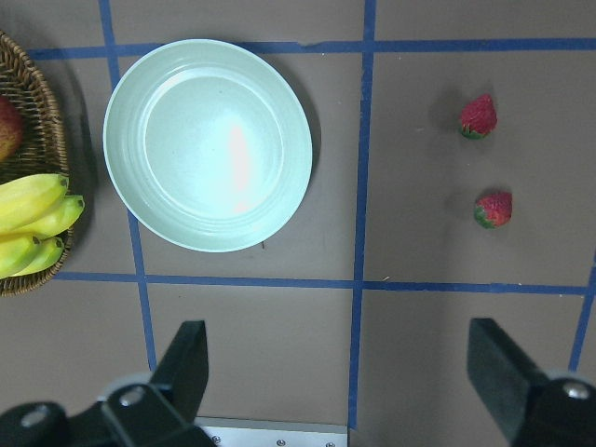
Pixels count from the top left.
side offset the plate near [208, 144] = 0.111 m left.
the plate near [208, 144] depth (from camera) = 0.418 m.
